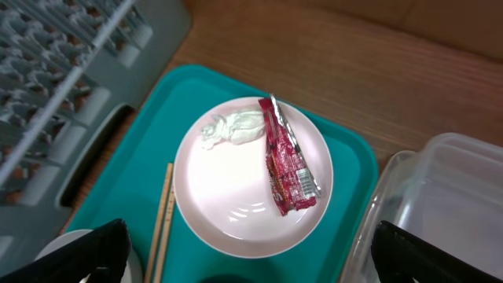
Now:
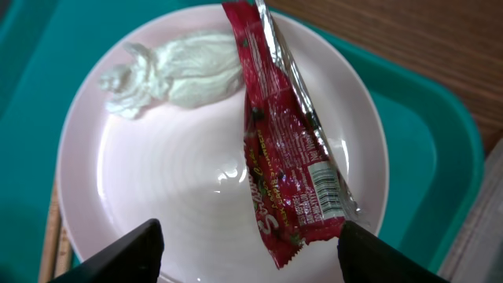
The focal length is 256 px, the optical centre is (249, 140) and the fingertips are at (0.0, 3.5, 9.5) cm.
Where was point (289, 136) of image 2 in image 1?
[287, 156]
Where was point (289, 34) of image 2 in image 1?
[286, 111]
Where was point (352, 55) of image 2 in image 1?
[316, 120]
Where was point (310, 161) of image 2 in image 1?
[297, 168]
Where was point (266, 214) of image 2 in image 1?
[276, 192]
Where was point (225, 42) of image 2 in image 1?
[258, 114]
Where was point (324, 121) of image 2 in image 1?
[304, 150]
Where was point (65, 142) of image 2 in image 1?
[176, 159]
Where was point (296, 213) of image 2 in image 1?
[291, 195]
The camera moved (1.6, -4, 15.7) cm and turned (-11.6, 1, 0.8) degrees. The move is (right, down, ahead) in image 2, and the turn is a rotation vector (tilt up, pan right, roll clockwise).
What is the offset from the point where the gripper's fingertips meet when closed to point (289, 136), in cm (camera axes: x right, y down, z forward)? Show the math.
In image 1: (287, 156)
Lens distortion: small
Without the rotation = (287, 156) rotated by (11.6, -1, -0.8) degrees = (283, 103)
Disparity in y = 103 − 136 = -33 px
Pixels from centre = 103 − 140 = -37 px
Depth = (focal length × move down − pixels from centre × move ahead) / disparity = (256 × (-4) − (-37) × 15.7) / (-33) = (-1024 − (-580.9)) / (-33) = -443.1 / (-33) = 13.4 cm
Right of the camera = (x − centre x) × depth / focal length = (289 − 249) × 13.4 / 256 = 2.1 cm
Down from the camera = (y − centre y) × depth / focal length = (136 − 140) × 13.4 / 256 = -0.2 cm
Offset = (right, down, depth) − fingertips = (2.1, -0.2, 13.4) − (0.0, 3.5, 9.5) = (2.1, -3.7, 3.9) cm
Between the fingers? no
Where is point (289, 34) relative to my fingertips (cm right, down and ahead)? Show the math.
In image 1: (286, 111)
Lens distortion: small
Without the rotation = (286, 111) rotated by (11.6, -1, -0.8) degrees = (282, 56)
Disparity in y = 56 − 34 = 22 px
Pixels from centre = 56 − 140 = -84 px
Depth = (focal length × move down − pixels from centre × move ahead) / disparity = (256 × (-4) − (-84) × 15.7) / 22 = (-1024 − (-1318.8)) / 22 = 294.8 / 22 = 13.4 cm
Right of the camera = (x − centre x) × depth / focal length = (289 − 249) × 13.4 / 256 = 2.1 cm
Down from the camera = (y − centre y) × depth / focal length = (34 − 140) × 13.4 / 256 = -5.5 cm
Offset = (right, down, depth) − fingertips = (2.1, -5.5, 13.4) − (0.0, 3.5, 9.5) = (2.1, -9.0, 3.9) cm
Between the fingers? no
